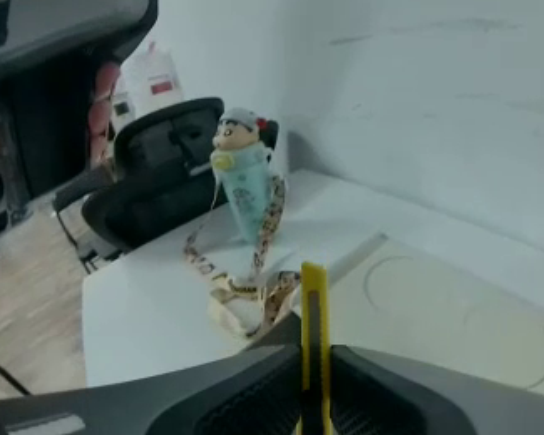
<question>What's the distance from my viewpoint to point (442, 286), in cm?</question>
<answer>19.2 centimetres</answer>
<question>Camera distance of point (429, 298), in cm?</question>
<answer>18.8 centimetres</answer>
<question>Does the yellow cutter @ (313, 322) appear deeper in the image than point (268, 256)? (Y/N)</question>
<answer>N</answer>
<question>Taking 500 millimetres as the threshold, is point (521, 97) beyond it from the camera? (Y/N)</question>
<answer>N</answer>
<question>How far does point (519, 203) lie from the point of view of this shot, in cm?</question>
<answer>25.9 centimetres</answer>
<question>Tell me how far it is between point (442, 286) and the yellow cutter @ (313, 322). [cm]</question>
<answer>15.9 centimetres</answer>
